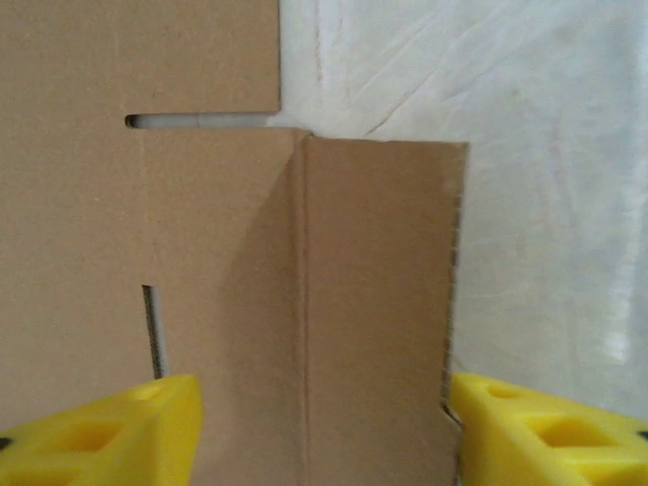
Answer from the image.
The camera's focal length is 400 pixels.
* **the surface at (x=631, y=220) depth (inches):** 3
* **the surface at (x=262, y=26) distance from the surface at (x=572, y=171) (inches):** 3
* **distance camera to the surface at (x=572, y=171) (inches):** 3
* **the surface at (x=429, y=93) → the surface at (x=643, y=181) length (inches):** 2
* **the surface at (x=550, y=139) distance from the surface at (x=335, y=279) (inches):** 2
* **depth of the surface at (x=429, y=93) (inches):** 4
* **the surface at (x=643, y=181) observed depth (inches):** 3
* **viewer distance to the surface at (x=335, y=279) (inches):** 4
